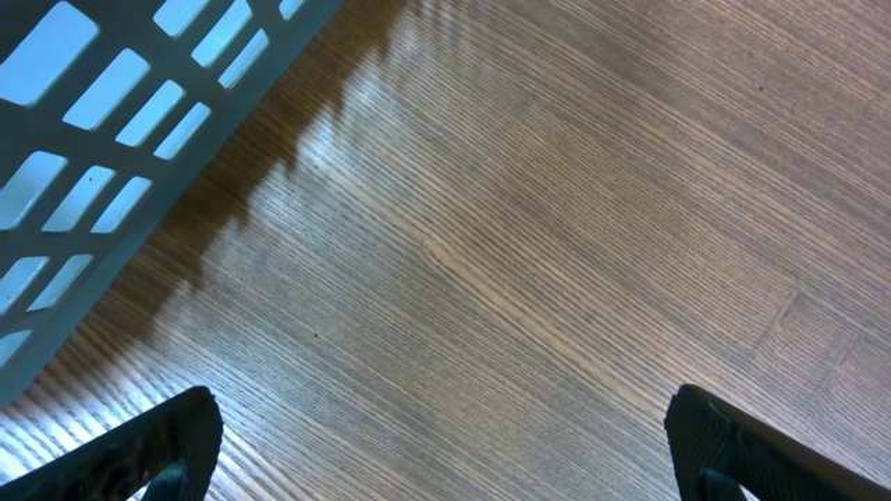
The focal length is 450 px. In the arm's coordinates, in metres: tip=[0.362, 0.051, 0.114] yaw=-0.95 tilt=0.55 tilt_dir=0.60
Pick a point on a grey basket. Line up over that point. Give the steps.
Grey basket: pixel (137, 77)
Going straight down, the gripper lands at: (442, 344)
Offset right in the picture ≈ -0.095 m
Offset up in the picture ≈ 0.090 m
Picture right, in the arm's axes = (cos(yaw), sin(yaw)) = (cos(-0.95), sin(-0.95)) = (0.582, -0.813)
Picture up, in the arm's axes = (-sin(yaw), cos(yaw)) = (0.813, 0.582)
Move = offset right × picture right + offset up × picture up = -0.095 × (0.582, -0.813) + 0.090 × (0.813, 0.582) = (0.018, 0.130) m
New position = tip + move = (0.362, 0.051) + (0.018, 0.130) = (0.380, 0.181) m
Distance to move = √(0.018² + 0.130²) = 0.131 m
Lined up to begin with (within 0.02 m)? 0.131 ≥ 0.02, so no
